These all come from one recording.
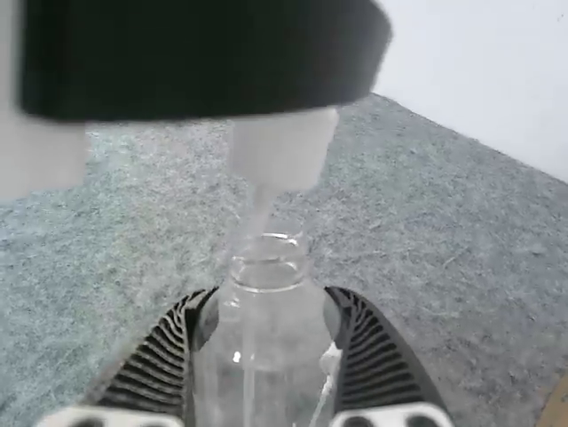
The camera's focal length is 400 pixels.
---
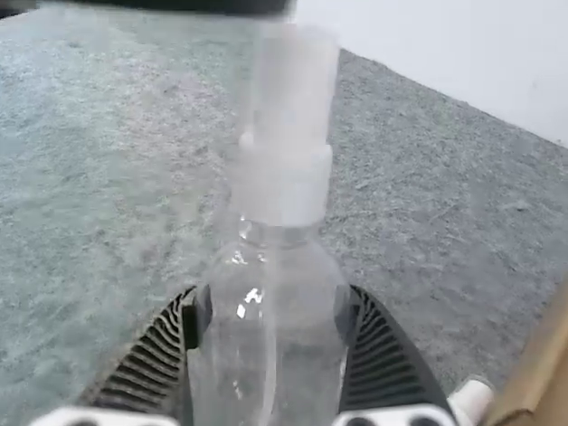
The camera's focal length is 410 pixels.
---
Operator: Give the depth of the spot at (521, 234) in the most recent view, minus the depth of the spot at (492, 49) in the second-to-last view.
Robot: -0.08 m
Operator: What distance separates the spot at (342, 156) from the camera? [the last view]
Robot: 0.36 m
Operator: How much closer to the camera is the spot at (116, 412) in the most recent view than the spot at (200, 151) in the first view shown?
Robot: 0.29 m
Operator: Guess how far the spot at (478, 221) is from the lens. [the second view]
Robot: 0.32 m
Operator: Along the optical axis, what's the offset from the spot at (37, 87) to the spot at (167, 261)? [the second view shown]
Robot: -0.14 m
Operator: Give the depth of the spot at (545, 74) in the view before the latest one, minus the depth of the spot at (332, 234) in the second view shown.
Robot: 0.07 m
